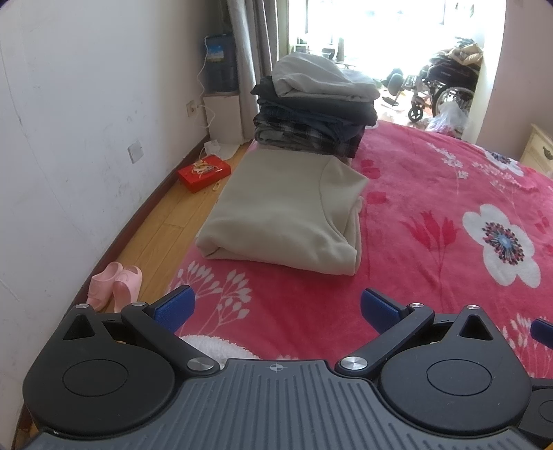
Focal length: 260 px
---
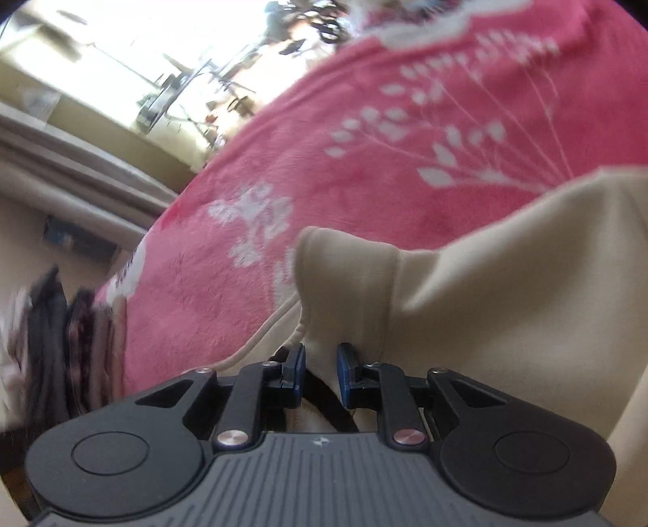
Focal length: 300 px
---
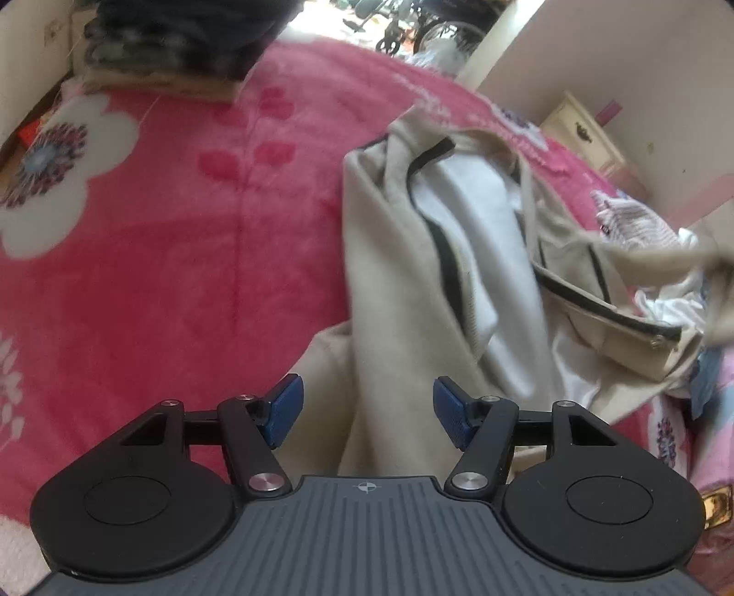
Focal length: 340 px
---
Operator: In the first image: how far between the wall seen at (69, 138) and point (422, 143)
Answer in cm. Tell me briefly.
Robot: Somewhere around 113 centimeters.
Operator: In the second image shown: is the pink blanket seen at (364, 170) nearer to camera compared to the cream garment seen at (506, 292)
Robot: No
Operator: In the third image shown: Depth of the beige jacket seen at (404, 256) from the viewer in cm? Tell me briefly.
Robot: About 24 centimeters.
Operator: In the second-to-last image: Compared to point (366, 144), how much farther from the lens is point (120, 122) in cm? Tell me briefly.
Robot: Looks like 100 centimeters.
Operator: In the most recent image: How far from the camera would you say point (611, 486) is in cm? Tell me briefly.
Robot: It's roughly 5 centimeters from the lens.
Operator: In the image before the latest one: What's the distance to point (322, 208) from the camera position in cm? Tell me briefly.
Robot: 20 centimeters, roughly.
